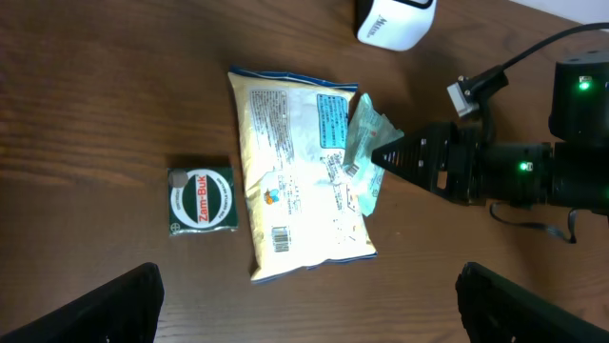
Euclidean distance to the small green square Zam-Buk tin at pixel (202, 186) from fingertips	22 centimetres
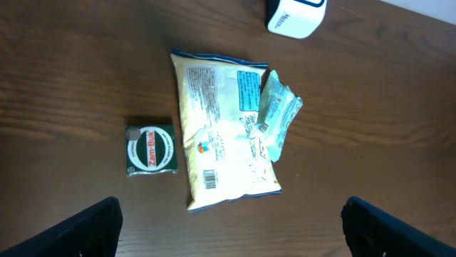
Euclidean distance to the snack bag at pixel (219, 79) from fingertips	22 centimetres
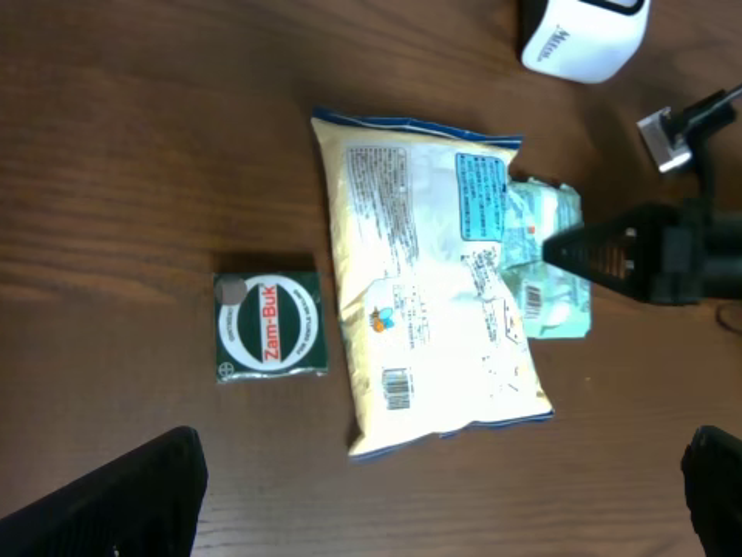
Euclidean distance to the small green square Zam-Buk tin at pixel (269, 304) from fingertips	22 centimetres
